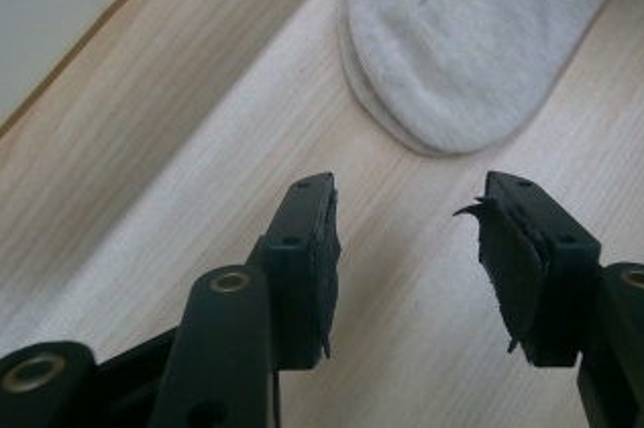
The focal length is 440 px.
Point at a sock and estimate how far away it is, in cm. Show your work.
Position in the image: (461, 37)
Edge pixels: (343, 63), (565, 63)
Apparent span = 565 - 343 = 222 px
Real span ≈ 8.0 cm
Depth = focal length · real span / apparent span = 440 · 8.0 / 222 = 15.9 cm
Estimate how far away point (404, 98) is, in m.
0.150
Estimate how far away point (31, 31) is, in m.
0.116
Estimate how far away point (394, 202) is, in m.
0.145
